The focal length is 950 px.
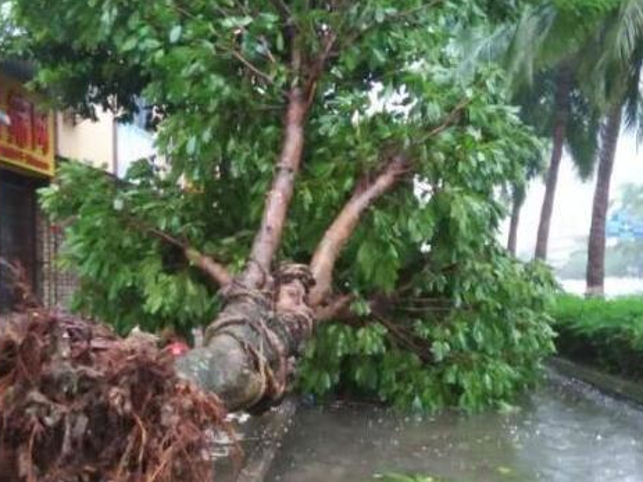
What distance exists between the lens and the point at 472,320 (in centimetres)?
896

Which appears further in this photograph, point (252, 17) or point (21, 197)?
point (21, 197)

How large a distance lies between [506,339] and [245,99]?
340cm

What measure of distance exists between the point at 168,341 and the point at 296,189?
148 inches

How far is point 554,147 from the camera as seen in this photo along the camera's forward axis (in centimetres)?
2518

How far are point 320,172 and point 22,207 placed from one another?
11589 millimetres

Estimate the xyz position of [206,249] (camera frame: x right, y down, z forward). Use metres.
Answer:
(-1.04, 0.07, 8.50)

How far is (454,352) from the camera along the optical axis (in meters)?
8.96

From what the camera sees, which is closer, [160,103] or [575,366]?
[160,103]

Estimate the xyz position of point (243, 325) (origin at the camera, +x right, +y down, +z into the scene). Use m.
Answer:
(-0.51, 0.56, 6.24)

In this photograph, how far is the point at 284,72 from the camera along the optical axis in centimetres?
812

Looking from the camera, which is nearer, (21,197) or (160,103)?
(160,103)

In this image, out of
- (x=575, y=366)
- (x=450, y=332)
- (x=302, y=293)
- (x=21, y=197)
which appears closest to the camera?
(x=302, y=293)

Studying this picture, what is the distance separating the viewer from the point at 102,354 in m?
3.82

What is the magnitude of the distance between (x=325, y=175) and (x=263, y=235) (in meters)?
0.98

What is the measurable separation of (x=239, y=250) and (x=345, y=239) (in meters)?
0.94

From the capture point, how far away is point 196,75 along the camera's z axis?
7858mm

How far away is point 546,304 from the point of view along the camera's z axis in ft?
31.8

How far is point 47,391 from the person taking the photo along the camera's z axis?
141 inches

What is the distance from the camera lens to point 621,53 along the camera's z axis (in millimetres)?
15013

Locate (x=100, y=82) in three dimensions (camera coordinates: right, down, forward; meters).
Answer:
(-2.70, -1.93, 11.58)

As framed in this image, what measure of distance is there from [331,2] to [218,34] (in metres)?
1.06

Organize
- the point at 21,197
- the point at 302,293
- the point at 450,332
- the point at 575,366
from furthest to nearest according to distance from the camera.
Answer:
the point at 21,197
the point at 575,366
the point at 450,332
the point at 302,293
